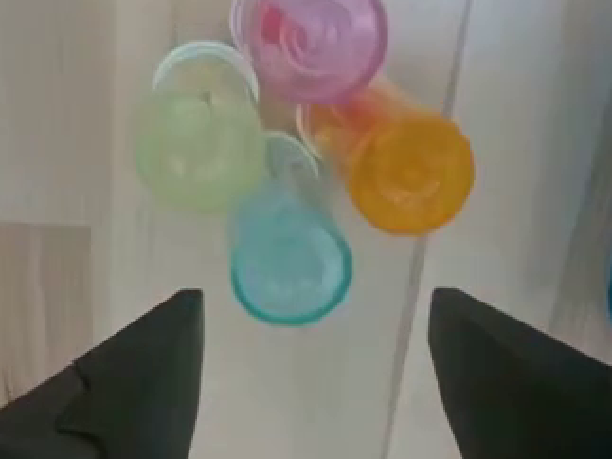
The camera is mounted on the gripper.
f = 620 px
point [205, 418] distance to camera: 0.19 metres
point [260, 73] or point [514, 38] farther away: point [514, 38]
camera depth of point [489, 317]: 0.10 metres
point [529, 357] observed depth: 0.08 metres
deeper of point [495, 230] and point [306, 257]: point [495, 230]
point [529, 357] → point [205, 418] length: 0.13 metres
